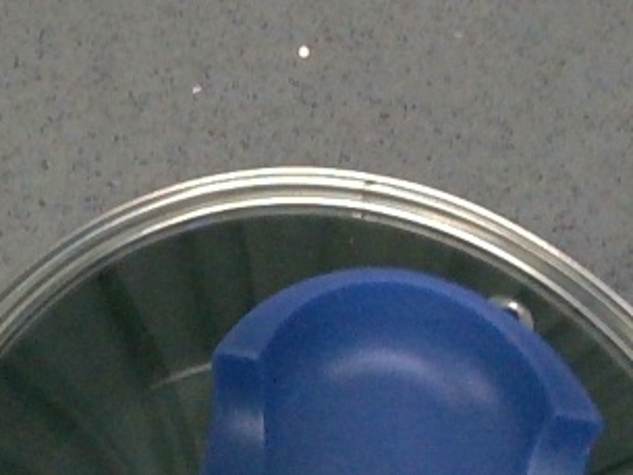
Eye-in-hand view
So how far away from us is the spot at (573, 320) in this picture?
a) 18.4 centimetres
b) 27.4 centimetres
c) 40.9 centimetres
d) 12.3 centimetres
a
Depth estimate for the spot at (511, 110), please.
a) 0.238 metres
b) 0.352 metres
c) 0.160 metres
b
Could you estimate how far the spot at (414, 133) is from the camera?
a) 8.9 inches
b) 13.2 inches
b
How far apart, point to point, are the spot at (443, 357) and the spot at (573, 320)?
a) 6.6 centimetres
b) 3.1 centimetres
a
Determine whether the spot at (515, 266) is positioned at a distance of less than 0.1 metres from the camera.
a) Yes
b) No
b
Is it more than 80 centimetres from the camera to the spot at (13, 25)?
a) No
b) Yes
a
